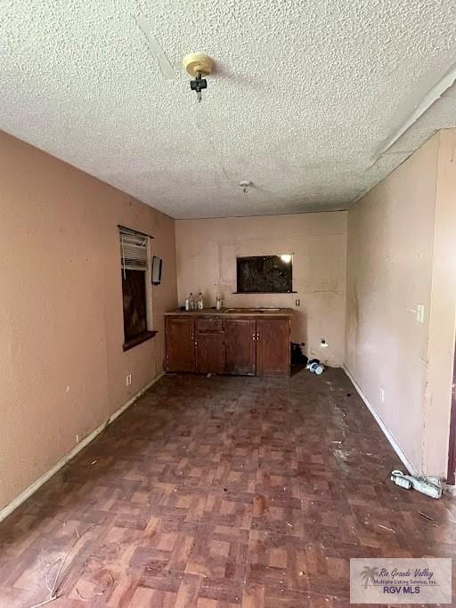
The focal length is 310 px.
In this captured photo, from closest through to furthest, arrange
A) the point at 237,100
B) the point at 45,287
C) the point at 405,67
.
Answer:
1. the point at 405,67
2. the point at 237,100
3. the point at 45,287

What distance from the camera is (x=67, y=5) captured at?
3.29 feet

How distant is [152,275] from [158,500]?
2.74 metres

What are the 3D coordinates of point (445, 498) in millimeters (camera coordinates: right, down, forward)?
(1418, 1264, 2004)

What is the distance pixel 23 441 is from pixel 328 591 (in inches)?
77.5

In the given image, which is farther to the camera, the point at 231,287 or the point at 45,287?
the point at 231,287

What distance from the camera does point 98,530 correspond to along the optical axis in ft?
5.81

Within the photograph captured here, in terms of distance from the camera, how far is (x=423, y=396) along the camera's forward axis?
209 centimetres

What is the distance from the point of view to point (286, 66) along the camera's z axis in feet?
4.31

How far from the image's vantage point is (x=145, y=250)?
3.95 m

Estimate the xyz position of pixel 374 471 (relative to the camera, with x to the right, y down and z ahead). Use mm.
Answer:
(1077, 1231, 2262)

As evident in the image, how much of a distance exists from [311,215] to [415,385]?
304 centimetres

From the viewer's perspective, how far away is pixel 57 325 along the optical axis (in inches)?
93.0

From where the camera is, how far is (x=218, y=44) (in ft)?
3.89

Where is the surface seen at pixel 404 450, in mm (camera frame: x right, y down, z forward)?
(1361, 1131, 2369)

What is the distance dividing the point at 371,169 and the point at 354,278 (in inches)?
63.6

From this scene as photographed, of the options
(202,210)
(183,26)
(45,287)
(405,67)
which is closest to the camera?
(183,26)

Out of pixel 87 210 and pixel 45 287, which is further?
pixel 87 210

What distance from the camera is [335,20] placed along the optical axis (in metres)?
1.08

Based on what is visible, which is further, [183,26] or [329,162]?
[329,162]

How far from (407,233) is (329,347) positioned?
2.63 meters

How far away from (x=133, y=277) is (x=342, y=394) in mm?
2862

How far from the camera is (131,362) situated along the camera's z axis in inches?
139
